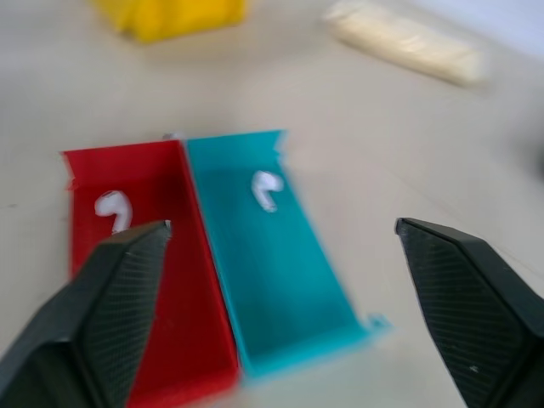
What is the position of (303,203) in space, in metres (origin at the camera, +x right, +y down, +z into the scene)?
(0.028, 0.000, 0.268)

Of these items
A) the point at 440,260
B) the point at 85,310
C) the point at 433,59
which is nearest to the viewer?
the point at 85,310

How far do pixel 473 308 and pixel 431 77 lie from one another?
47.7 centimetres

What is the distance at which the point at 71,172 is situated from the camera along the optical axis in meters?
0.224

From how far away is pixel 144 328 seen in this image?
3.12 inches

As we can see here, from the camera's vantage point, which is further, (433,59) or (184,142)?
(433,59)

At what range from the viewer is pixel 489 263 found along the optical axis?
0.069m

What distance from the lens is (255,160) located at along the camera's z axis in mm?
274

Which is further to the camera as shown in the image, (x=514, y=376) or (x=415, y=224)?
(x=415, y=224)

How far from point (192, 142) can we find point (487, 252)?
206 millimetres

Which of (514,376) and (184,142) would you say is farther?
(184,142)

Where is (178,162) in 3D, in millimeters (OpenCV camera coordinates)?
(-64, -30, 240)

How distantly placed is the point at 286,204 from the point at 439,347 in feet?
0.587

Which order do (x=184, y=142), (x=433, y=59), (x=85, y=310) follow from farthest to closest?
(x=433, y=59)
(x=184, y=142)
(x=85, y=310)

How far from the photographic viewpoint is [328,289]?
21.3cm

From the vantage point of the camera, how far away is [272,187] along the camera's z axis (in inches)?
10.23

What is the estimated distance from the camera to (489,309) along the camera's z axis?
63mm

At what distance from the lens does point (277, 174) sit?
0.908 feet

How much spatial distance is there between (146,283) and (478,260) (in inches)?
2.94

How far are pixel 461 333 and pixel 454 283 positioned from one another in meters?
0.010

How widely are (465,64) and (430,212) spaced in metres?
0.294

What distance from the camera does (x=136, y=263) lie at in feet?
0.244

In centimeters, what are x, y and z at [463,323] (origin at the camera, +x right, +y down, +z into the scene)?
(4.1, 2.5, 6.9)
